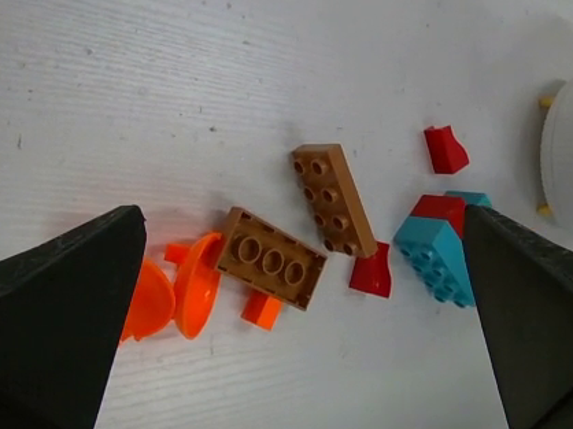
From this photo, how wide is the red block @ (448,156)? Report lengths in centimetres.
2.1
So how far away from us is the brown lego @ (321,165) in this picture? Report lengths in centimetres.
27.1
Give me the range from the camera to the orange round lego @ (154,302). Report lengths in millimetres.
225
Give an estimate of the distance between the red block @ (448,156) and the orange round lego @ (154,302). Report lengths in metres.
0.208
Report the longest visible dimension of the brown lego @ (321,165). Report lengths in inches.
2.4
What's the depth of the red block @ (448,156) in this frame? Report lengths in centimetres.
35.0
